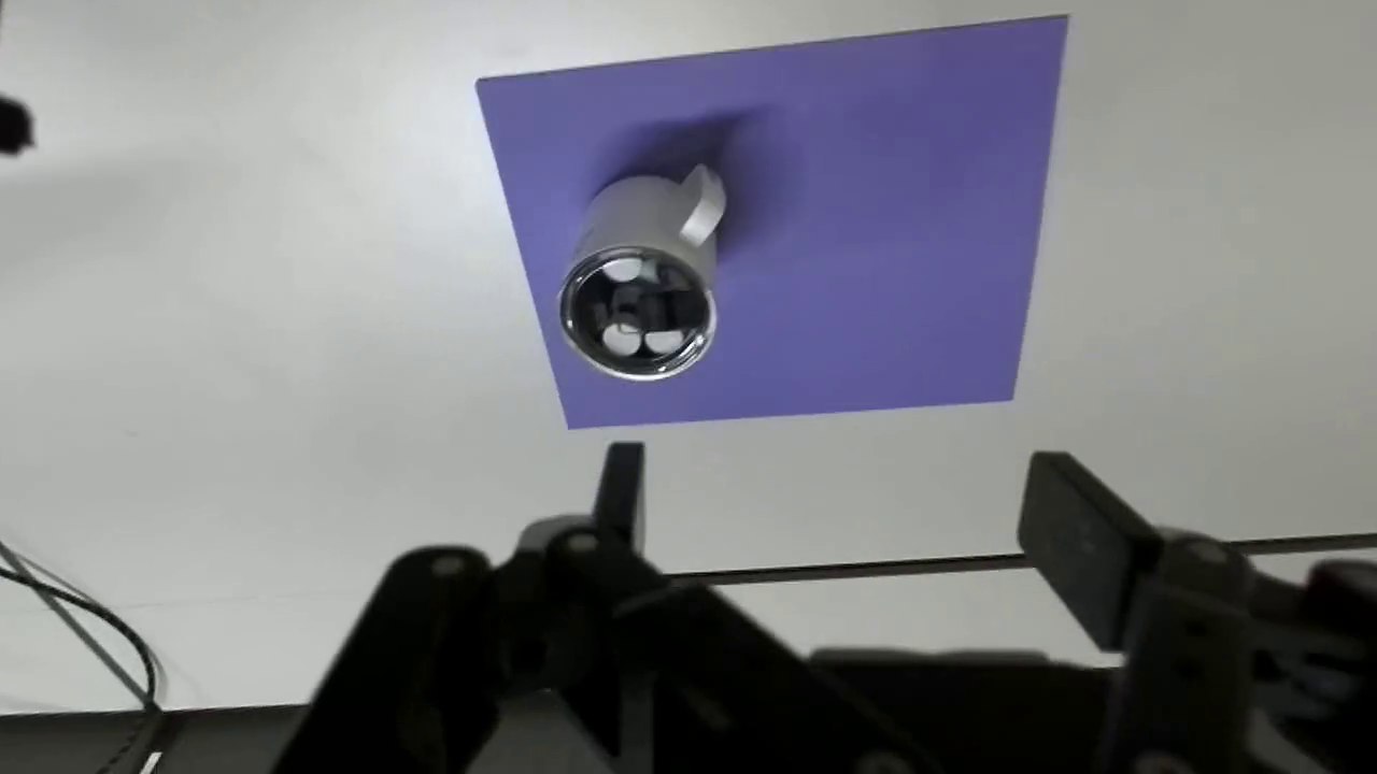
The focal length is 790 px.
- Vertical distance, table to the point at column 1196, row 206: 0.0 centimeters
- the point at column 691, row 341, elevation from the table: 9.7 centimeters
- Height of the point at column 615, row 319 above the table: 9.4 centimeters
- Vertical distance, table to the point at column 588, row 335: 9.6 centimeters
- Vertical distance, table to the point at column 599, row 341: 9.4 centimeters
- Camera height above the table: 46.4 centimeters
